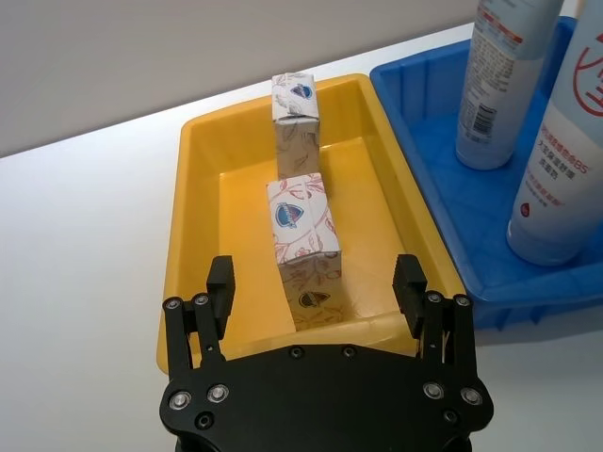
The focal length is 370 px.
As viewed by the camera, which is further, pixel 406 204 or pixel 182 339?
pixel 406 204

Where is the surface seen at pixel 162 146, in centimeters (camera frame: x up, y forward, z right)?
(9.1, 42.0, -15.7)

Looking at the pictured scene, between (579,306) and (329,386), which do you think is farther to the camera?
(579,306)

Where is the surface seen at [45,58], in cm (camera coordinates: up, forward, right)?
(17.2, 37.5, -26.1)

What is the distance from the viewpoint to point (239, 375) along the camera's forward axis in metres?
0.108

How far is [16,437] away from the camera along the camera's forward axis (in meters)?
0.250

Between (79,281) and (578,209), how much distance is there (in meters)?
0.388

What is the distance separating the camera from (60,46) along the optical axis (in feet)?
1.209

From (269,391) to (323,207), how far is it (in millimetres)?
127

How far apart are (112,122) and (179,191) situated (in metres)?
0.221

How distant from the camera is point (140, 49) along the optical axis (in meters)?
0.388

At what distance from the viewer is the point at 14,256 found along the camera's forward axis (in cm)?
34.7

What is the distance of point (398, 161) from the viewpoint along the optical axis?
10.56 inches

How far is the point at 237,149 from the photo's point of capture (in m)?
0.372

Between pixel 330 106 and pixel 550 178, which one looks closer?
pixel 550 178

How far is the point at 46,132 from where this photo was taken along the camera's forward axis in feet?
1.437

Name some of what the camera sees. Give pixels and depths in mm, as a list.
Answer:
- small yellow bin (200, 217): 313 mm

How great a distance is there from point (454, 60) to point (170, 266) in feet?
0.960
